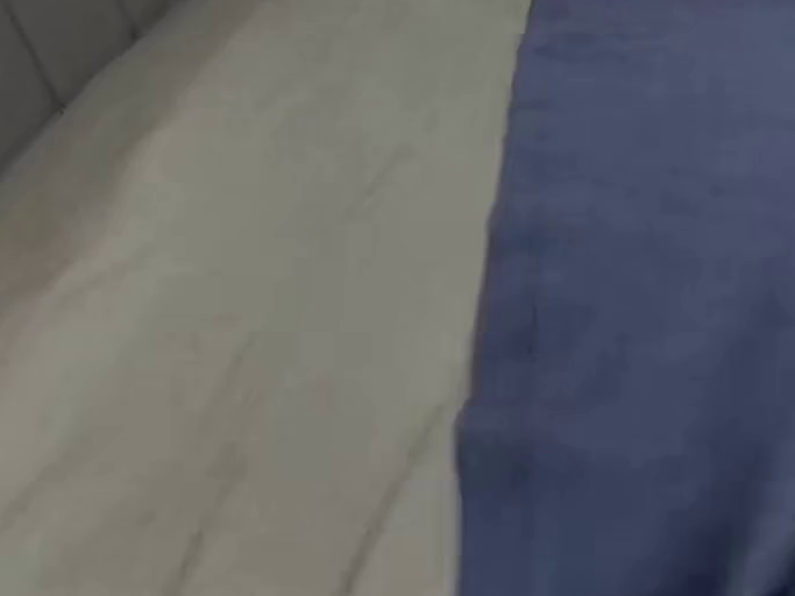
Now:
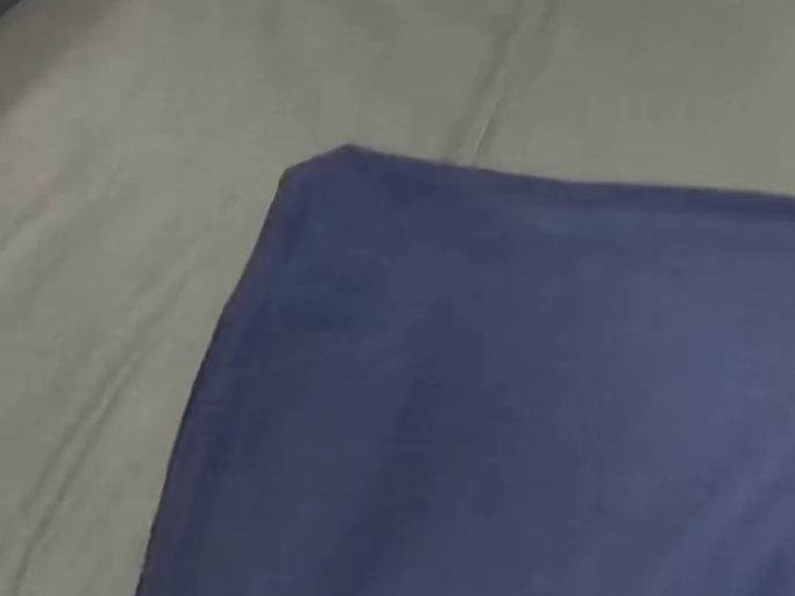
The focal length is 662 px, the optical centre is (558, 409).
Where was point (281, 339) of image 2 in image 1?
[543, 124]
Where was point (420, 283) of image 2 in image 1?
[653, 84]
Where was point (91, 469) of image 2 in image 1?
[381, 221]
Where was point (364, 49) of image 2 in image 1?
out of view
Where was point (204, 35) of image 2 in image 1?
out of view
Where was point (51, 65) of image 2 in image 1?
[251, 17]
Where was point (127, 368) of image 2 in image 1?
[404, 158]
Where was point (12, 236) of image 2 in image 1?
[258, 110]
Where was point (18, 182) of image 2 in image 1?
[251, 81]
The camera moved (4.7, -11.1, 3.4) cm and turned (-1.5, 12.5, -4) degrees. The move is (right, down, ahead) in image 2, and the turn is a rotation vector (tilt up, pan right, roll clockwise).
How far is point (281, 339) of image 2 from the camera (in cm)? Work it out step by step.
Same point in image 1: (543, 124)
Lens distortion: too large to triangulate
Estimated depth ≈ 23.6 cm
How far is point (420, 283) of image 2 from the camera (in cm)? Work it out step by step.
Same point in image 1: (653, 84)
Lens distortion: too large to triangulate
Estimated depth ≈ 25.6 cm
